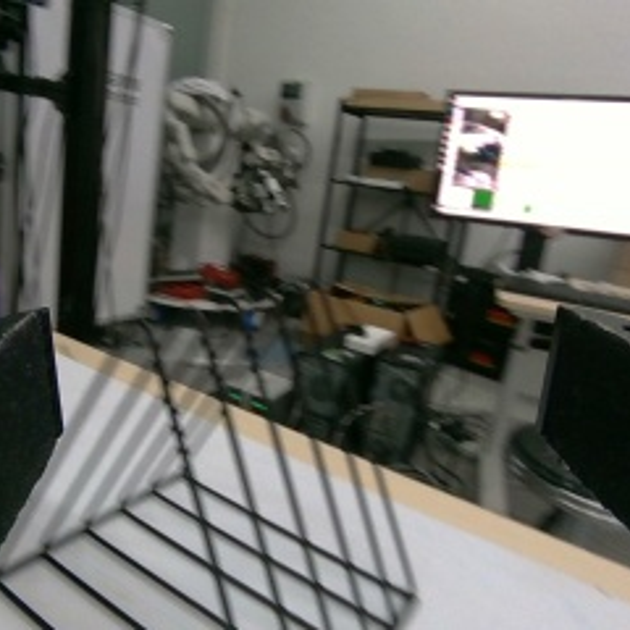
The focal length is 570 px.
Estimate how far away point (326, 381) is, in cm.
166.4
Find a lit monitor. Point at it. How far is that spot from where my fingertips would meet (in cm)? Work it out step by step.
Where the fingertips would meet: pixel (284, 347), depth ≈ 11.2 cm
Lit monitor: pixel (576, 145), depth ≈ 150.7 cm
Forward = object depth − fingertip depth = 150.7 − 11.2 = 139.5 cm
Right of the fingertips ≈ 88.6 cm
Down from the fingertips ≈ -45.3 cm
Straight-line distance = √(forward² + right² + down²) = √(139.5² + 88.6² + (-45.3)²) = 171.4 cm
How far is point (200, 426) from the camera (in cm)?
53.2
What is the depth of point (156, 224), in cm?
322.1
